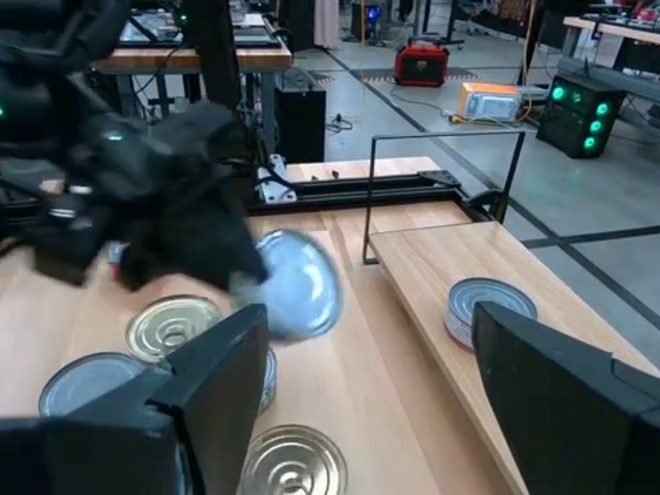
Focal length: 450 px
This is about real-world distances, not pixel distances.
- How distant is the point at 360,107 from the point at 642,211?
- The direct distance between the point at 642,211 and the point at 360,107 works out to 220 centimetres.
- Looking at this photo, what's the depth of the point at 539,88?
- Looking through the camera, the point at 539,88 is about 371 centimetres away.
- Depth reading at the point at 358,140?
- The point at 358,140 is at a depth of 313 centimetres.
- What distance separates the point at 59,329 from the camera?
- The point at 59,329 is at a depth of 49 centimetres.
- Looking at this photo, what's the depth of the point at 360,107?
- The distance between the lens and the point at 360,107 is 378 centimetres.
